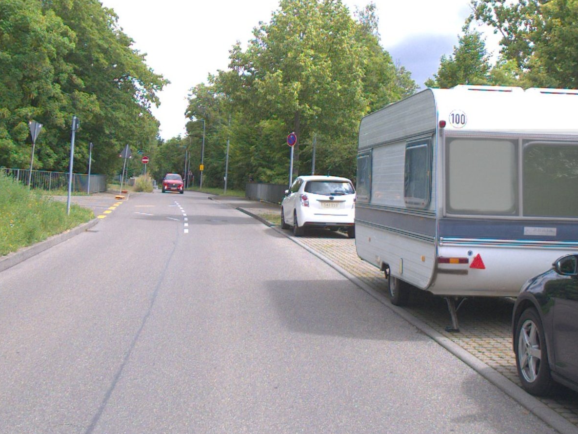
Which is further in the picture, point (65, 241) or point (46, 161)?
point (46, 161)

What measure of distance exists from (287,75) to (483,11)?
2468 centimetres

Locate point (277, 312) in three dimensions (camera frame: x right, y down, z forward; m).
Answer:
(-0.14, 1.09, 9.45)

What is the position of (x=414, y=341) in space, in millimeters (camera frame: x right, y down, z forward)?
(1244, 1174, 7876)

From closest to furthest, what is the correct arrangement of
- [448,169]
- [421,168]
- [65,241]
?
[448,169] → [421,168] → [65,241]

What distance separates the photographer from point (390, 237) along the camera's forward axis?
398 inches

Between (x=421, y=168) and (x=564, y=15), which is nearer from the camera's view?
(x=421, y=168)

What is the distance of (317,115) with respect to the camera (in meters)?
27.6

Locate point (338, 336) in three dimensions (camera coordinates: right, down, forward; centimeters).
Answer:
(51, 117, 823)

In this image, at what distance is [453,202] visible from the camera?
25.9 ft

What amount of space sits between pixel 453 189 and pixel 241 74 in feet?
68.8

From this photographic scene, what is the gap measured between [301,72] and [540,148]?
19.0m

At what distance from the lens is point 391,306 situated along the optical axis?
395 inches

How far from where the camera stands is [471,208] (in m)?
7.88

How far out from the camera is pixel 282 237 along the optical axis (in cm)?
2160

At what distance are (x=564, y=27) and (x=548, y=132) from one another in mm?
7864

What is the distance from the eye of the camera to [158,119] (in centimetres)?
5566

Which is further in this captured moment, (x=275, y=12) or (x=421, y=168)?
(x=275, y=12)

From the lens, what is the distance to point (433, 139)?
26.5 feet

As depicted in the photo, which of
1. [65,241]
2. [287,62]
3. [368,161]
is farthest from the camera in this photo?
[287,62]

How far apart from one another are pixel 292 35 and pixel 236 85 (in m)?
2.61

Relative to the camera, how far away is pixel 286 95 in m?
26.7

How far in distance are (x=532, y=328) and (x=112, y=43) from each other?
43980 mm
